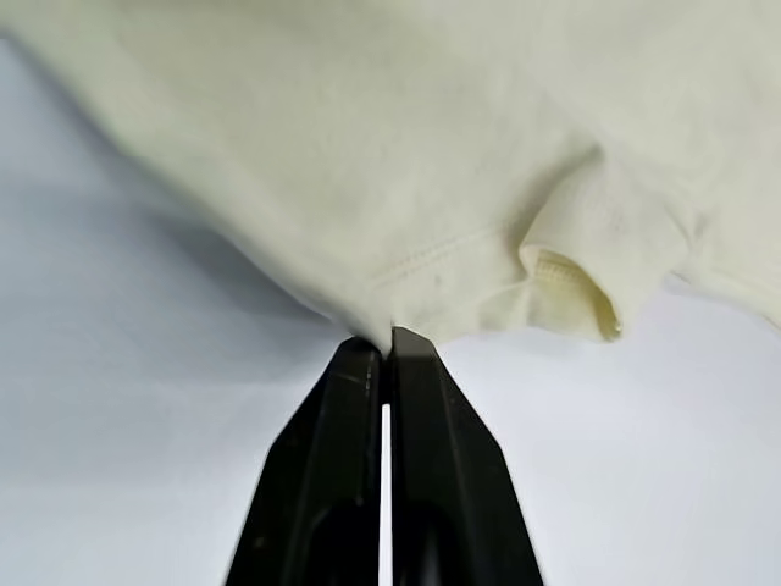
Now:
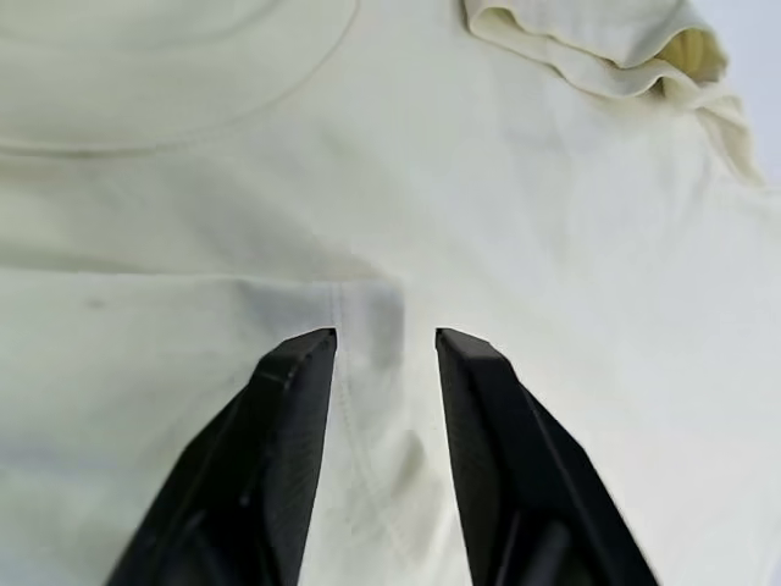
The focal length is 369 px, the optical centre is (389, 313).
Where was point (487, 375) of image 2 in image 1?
on the gripper
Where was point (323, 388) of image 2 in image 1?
on the gripper
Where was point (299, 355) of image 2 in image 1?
on the gripper
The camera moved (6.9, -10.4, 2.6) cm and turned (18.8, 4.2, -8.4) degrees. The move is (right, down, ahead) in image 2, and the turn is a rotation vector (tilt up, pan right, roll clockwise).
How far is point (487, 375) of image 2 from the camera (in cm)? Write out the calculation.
In image 1: it moves with the camera, so can't triangulate
Estimated depth: about 6.9 cm
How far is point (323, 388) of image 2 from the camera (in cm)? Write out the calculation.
In image 1: it moves with the camera, so can't triangulate
Estimated depth: about 9.5 cm
